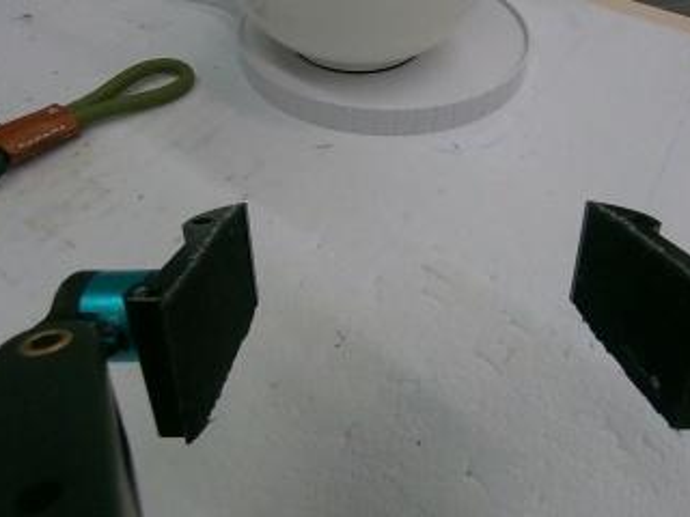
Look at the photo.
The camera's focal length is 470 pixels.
Input: Compute the depth of the keychain at pixel [50, 119] in camera coordinates. Answer in centimeters.
Output: 22.1
Input: Point [475, 257] or point [462, 123]: which one is nearer the camera?
Output: point [475, 257]
Input: In terms of distance to the camera, which is greater: point [365, 291] or point [210, 121]?
Output: point [210, 121]
Input: Depth comparison between point [503, 250] and point [52, 54]: which is farther?
Output: point [52, 54]
Input: What's the as-the-crow-flies distance from point [503, 250] to the keychain at pixel [50, 119]? Answer in centimeters.
Output: 20.9
